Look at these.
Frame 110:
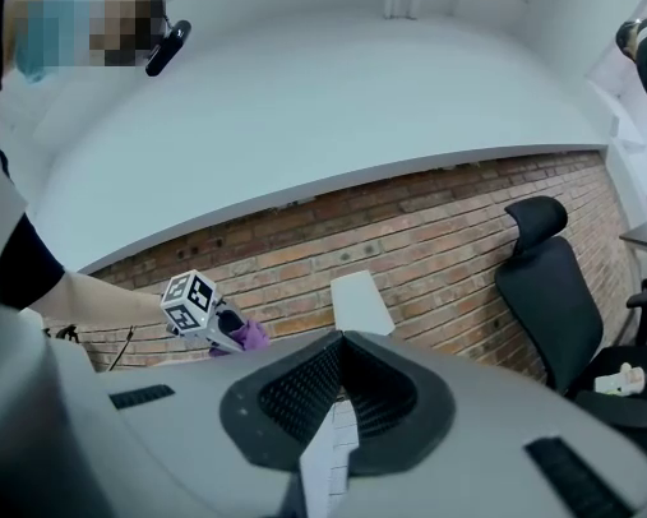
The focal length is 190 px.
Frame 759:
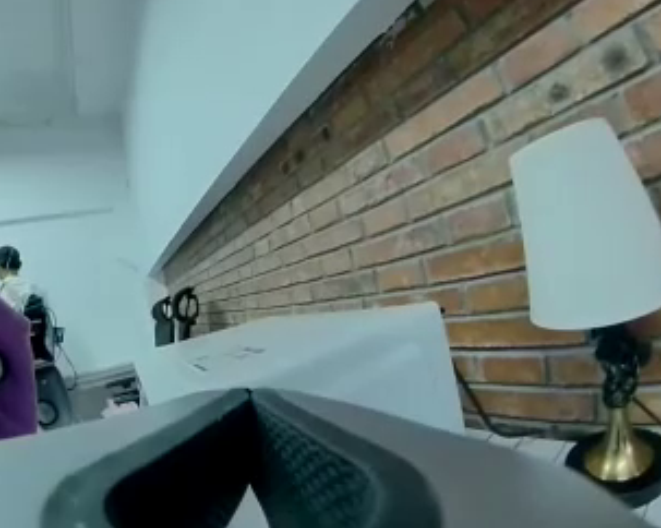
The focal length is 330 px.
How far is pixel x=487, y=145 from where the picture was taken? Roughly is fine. 18 inches
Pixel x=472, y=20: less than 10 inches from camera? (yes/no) no
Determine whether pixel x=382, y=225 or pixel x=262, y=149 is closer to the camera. pixel x=382, y=225
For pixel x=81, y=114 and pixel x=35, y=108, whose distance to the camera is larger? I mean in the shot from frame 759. pixel x=81, y=114
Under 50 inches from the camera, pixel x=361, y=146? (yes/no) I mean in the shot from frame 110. yes
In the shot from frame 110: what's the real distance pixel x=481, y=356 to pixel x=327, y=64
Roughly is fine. 55 inches
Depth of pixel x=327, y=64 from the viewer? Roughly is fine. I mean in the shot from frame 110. 25 inches
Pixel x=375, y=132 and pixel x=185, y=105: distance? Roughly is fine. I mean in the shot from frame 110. 38 inches
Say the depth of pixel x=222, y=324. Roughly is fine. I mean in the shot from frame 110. 16 inches
